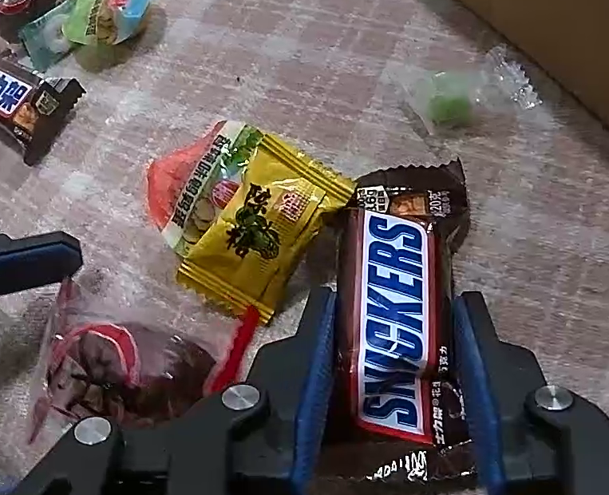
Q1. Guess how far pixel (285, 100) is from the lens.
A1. 16 cm.

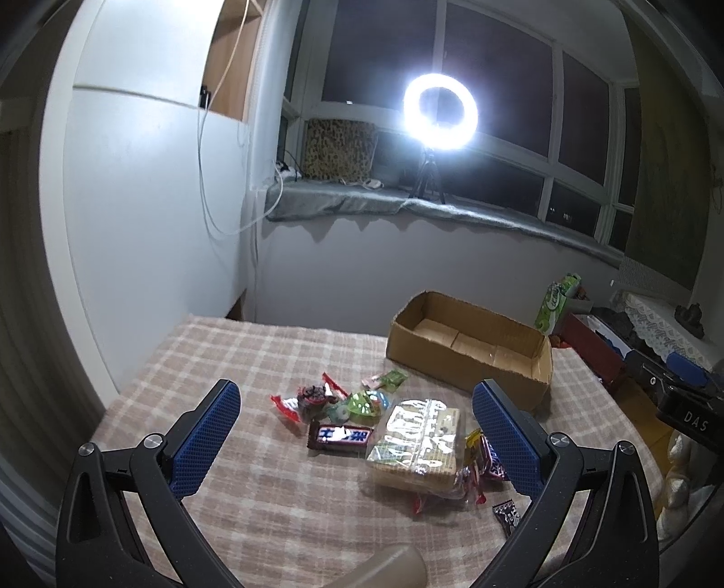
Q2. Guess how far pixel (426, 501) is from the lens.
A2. 22 cm.

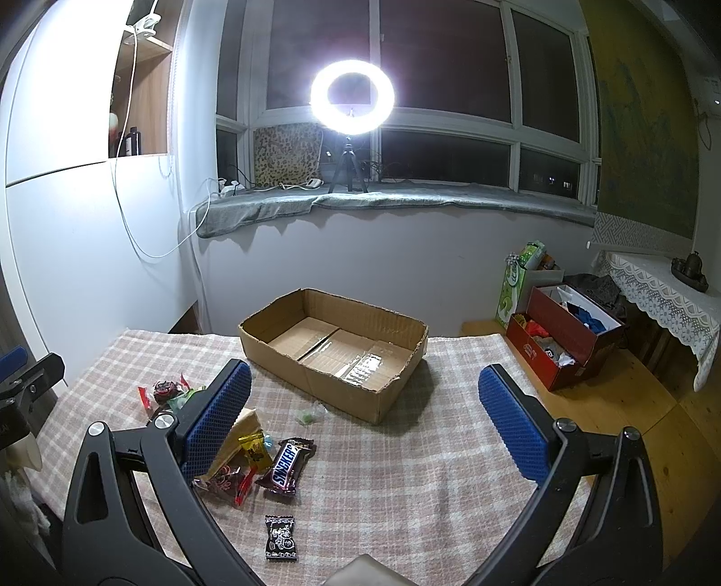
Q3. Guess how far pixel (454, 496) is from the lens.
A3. 21 cm.

